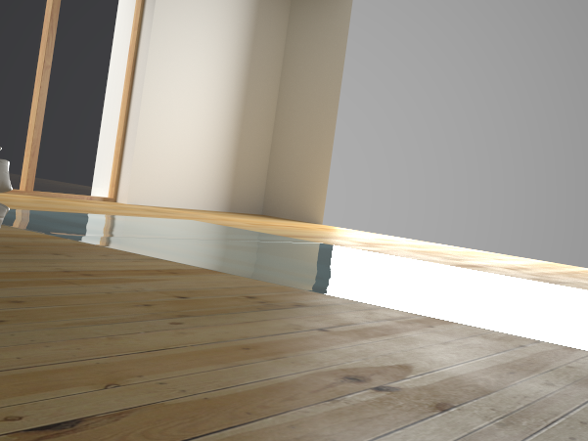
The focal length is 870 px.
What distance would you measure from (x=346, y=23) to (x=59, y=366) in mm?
7635

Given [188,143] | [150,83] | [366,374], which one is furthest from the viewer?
[188,143]

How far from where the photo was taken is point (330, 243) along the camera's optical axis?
582cm

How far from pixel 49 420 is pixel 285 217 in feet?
25.7

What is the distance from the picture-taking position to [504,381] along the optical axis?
6.24 feet

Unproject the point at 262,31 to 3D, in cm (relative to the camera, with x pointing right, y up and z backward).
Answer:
(-32, 192, -869)

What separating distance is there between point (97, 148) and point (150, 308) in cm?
520

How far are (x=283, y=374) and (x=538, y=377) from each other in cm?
67

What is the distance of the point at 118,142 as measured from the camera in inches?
290

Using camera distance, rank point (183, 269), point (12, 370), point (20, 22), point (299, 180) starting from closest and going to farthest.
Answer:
1. point (12, 370)
2. point (183, 269)
3. point (20, 22)
4. point (299, 180)

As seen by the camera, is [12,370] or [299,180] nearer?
[12,370]

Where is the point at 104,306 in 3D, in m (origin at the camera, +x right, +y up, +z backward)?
(-0.46, -0.21, -2.11)

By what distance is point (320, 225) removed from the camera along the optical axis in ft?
28.0

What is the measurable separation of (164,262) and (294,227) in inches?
165

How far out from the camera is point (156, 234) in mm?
4551

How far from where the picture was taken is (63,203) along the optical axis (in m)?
6.10

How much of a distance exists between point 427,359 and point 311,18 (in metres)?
7.30

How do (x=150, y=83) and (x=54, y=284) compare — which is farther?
(x=150, y=83)

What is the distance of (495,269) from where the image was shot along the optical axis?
18.4 ft

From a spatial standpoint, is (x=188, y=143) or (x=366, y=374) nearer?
(x=366, y=374)

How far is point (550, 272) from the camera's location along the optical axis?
612 cm

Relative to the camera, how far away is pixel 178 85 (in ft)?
25.2

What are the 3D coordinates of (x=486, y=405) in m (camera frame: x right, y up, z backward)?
(0.36, -0.34, -1.65)
